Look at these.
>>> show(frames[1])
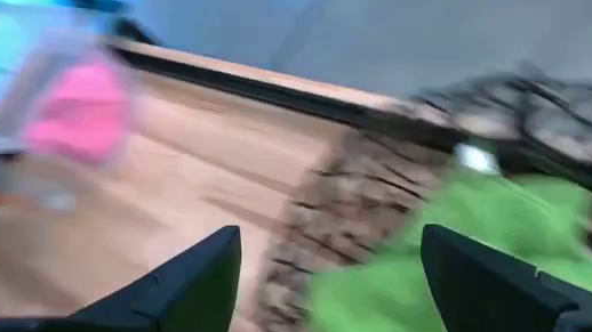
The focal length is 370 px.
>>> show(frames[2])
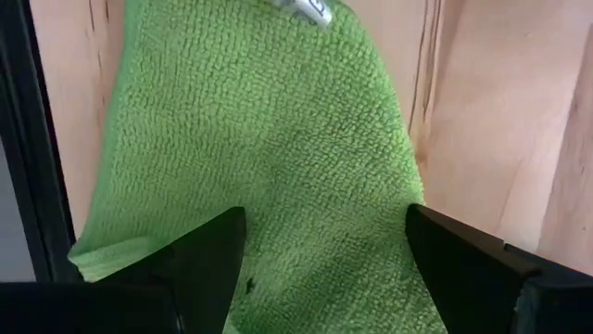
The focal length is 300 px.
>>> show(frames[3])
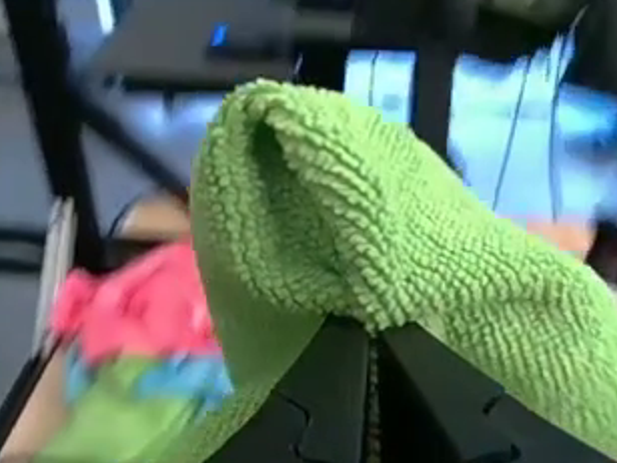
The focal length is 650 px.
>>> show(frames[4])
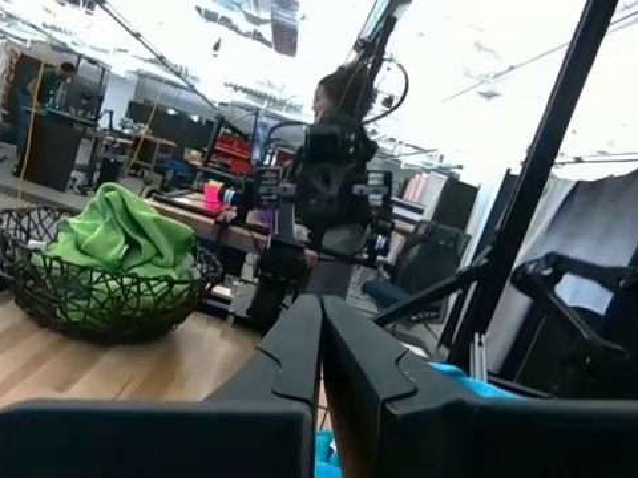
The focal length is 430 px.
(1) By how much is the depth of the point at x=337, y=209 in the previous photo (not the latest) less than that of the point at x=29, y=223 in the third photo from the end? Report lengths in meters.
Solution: 0.021 m
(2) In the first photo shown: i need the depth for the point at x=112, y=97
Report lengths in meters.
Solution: ~0.518 m
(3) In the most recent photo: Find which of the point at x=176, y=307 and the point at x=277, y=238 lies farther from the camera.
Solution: the point at x=277, y=238
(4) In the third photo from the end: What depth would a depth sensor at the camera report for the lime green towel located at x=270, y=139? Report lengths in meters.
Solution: ~0.102 m
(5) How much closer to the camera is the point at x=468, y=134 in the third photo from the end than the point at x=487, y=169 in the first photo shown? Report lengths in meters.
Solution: 0.153 m
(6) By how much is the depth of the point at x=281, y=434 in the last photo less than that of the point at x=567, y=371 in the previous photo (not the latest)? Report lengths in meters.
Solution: 0.074 m
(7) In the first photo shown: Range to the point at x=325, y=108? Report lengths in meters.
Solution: ~0.418 m
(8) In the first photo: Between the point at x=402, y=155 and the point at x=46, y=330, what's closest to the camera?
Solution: the point at x=46, y=330
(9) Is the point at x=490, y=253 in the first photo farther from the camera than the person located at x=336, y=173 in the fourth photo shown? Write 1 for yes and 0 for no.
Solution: 0
